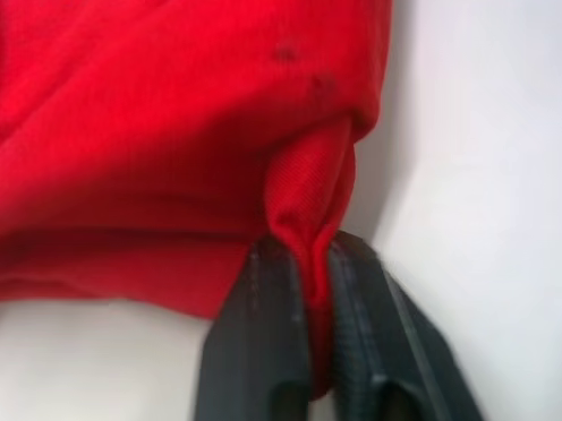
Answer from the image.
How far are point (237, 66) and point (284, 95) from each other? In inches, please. 0.4
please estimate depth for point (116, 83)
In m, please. 0.088
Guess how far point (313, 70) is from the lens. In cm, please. 8.0
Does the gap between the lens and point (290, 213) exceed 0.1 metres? Nope.
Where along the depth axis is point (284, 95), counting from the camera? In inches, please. 3.1
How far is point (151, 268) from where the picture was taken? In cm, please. 9.8
